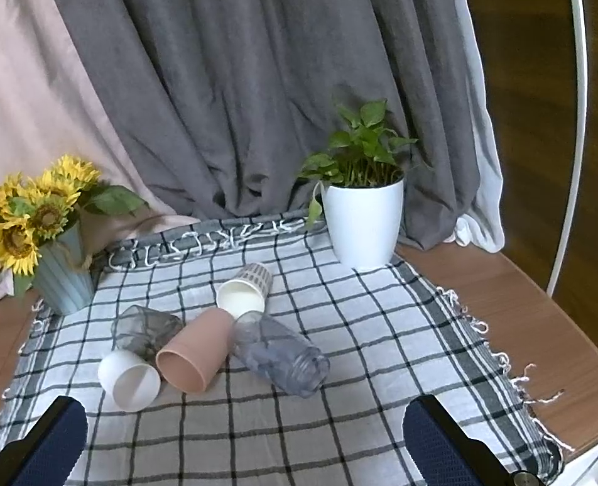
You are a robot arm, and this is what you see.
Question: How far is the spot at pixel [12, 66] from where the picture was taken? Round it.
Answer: Its depth is about 51 cm.

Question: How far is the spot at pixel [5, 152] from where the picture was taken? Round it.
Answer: Its depth is about 57 cm.

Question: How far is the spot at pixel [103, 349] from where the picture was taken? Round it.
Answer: Its depth is about 53 cm.

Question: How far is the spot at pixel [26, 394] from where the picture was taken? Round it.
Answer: Its depth is about 44 cm.

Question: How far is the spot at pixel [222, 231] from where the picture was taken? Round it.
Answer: Its depth is about 77 cm.

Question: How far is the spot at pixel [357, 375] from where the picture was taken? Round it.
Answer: Its depth is about 46 cm.

